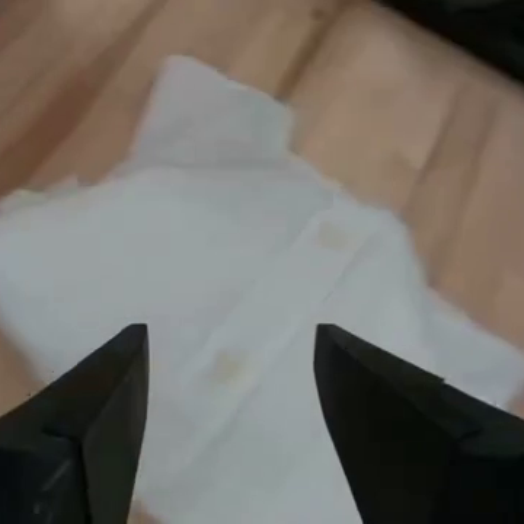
Input: gap between jaw tips and the white garment seen at x=217, y=248?
(1) 99 mm
(2) 171 mm
(3) 295 mm
(4) 57 mm
Output: 2
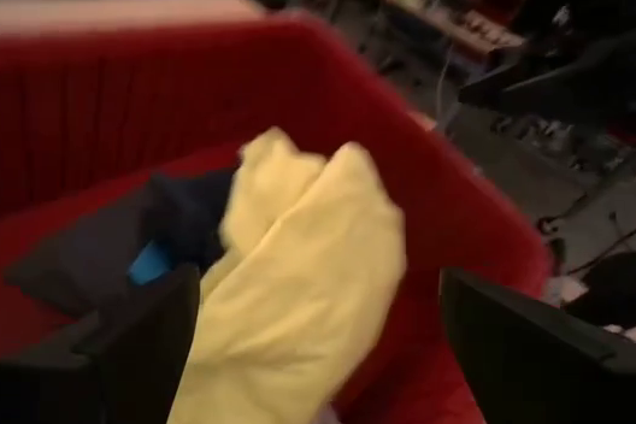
Input: gap between jaw tips and the garment seen at x=299, y=286?
(1) 344 mm
(2) 1539 mm
(3) 727 mm
(4) 162 mm
Output: 4
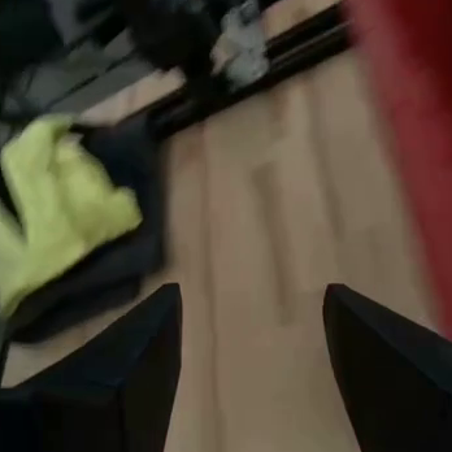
Input: gap between jaw tips and the garment seen at x=77, y=212?
(1) 213 mm
(2) 436 mm
Output: 2
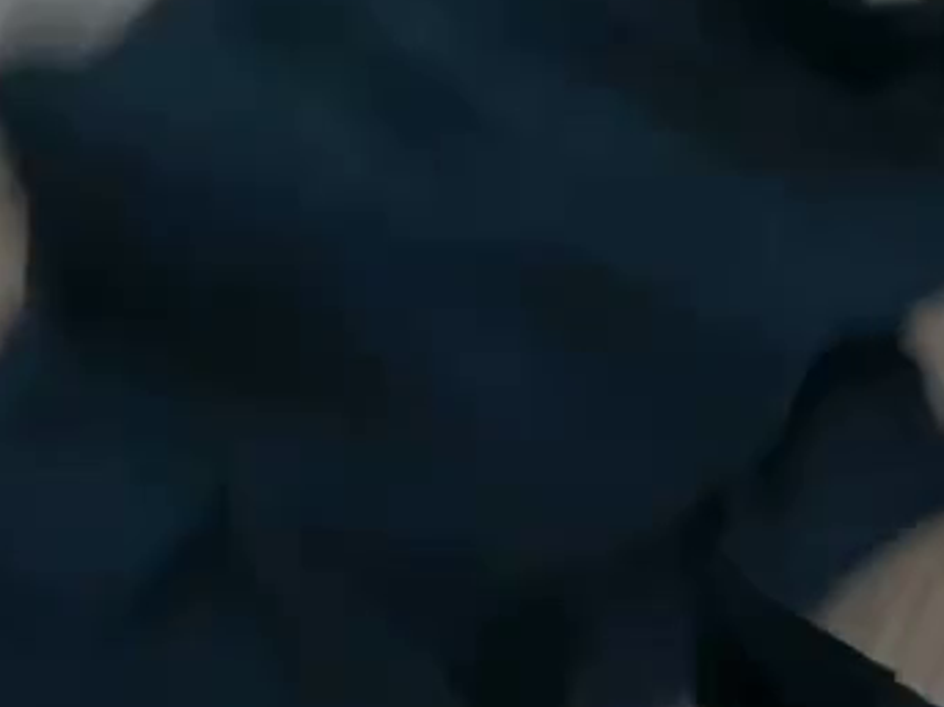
Input: gap between jaw tips and the garment seen at x=494, y=240?
(1) 129 mm
(2) 87 mm
(3) 191 mm
(4) 283 mm
Output: 3
